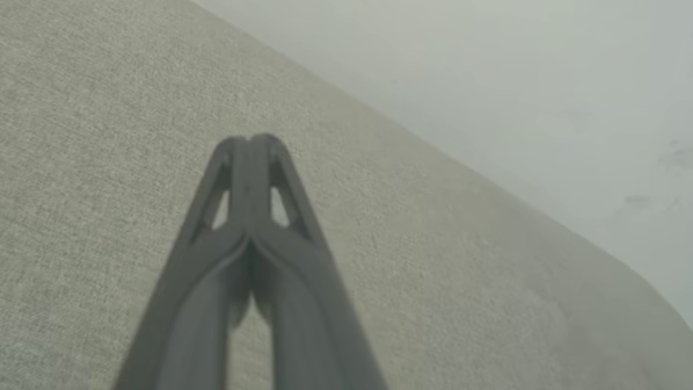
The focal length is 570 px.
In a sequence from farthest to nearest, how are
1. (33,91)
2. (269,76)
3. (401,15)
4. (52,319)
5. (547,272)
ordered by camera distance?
(401,15) → (547,272) → (269,76) → (33,91) → (52,319)

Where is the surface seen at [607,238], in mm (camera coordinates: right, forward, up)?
(408, 958, -63)

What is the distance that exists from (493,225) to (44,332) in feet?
1.192

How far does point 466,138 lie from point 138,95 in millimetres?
574

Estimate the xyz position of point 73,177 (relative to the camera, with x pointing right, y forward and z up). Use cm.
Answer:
(-11.3, 22.5, 0.7)

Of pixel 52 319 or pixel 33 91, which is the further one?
pixel 33 91

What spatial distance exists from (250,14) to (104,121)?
41.1 cm

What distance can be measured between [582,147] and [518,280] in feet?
1.485

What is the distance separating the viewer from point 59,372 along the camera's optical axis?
0.182 metres

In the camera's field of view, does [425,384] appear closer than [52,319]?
No

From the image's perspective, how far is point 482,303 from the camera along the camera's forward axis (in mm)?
379

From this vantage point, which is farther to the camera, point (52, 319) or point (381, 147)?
point (381, 147)

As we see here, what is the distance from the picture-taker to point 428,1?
0.643 metres

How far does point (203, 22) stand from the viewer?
391 mm

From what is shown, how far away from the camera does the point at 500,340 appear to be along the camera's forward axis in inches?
14.37

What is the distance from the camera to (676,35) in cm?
71.1

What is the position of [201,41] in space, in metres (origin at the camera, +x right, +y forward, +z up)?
(-0.097, 0.367, 0.104)

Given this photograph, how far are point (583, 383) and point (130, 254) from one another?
0.309 m

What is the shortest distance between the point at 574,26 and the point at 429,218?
411mm

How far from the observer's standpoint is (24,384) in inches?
6.81

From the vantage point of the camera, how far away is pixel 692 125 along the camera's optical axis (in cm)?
81.5

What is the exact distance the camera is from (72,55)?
0.889 feet

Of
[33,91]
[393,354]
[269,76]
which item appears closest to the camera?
[33,91]
